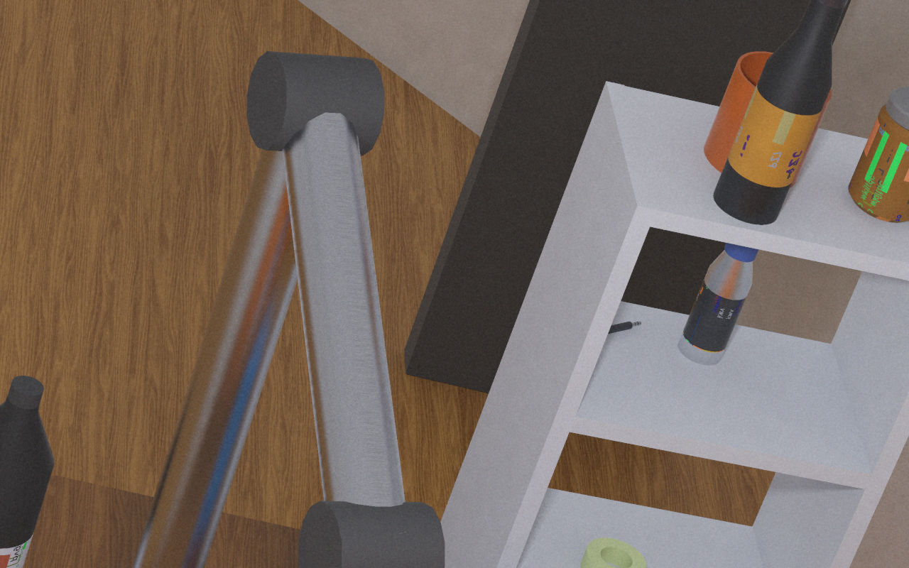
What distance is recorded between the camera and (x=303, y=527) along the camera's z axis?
3.035m

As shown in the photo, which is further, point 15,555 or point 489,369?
point 489,369

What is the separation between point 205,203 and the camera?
6130 mm

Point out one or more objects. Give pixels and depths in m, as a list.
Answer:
- plug [623,326]: 3.532 m

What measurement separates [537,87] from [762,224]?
232.1cm

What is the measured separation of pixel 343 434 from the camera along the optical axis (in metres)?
3.042

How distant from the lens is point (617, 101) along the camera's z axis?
11.217ft

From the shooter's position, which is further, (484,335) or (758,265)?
(758,265)

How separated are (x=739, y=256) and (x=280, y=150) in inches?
19.76

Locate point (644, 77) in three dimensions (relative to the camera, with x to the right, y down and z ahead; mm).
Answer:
(281, -306, 5612)

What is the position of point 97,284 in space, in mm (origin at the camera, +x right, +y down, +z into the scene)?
(-549, 1, 5841)

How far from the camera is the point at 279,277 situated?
327.1 centimetres

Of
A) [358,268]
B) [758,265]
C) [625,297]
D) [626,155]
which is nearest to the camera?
[358,268]

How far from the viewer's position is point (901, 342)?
3454mm

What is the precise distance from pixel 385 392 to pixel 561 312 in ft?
1.311

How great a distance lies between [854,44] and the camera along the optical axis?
6016 mm

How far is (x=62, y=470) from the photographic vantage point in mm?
5417

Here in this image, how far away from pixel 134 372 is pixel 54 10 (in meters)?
1.043
